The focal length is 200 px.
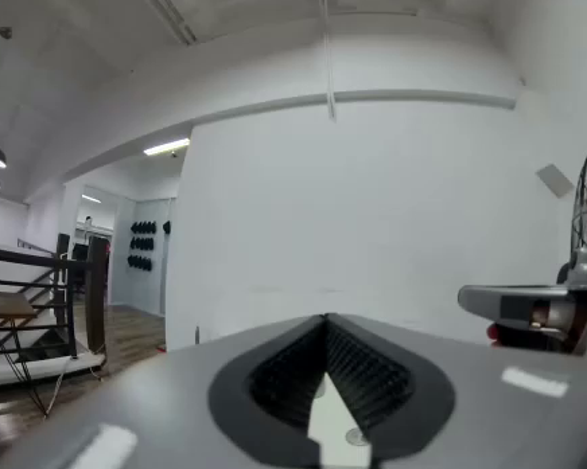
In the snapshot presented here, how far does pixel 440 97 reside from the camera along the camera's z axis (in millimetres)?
872

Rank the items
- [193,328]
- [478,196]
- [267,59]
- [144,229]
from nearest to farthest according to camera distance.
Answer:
[478,196] → [193,328] → [267,59] → [144,229]

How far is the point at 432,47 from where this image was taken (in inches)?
34.99

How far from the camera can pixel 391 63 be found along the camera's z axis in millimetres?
952

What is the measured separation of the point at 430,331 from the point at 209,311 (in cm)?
109.1

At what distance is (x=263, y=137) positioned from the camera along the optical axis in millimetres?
1143

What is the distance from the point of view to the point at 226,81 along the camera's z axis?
1297mm

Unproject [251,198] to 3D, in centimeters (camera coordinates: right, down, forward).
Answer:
(-23.3, -19.6, 109.0)

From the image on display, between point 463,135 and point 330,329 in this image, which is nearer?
point 330,329

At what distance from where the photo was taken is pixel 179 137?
1.500m

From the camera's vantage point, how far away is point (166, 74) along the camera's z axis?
1.615 meters

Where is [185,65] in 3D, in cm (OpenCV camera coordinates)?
(-114.5, -166.8, 154.8)

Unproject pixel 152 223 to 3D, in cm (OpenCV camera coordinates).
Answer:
(-290.1, -18.0, 380.9)

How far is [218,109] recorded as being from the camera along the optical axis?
4.036ft

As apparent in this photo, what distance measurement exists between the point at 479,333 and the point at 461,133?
3.454ft

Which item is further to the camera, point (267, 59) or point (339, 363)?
point (267, 59)

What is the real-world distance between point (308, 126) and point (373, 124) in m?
0.370

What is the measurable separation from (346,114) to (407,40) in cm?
86.7

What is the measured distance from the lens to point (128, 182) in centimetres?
388.3

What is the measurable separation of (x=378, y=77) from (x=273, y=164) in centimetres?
84.9

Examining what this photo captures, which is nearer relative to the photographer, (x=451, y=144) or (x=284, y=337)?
(x=284, y=337)

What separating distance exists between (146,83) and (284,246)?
2.503 metres

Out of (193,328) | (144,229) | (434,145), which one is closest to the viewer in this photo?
(434,145)
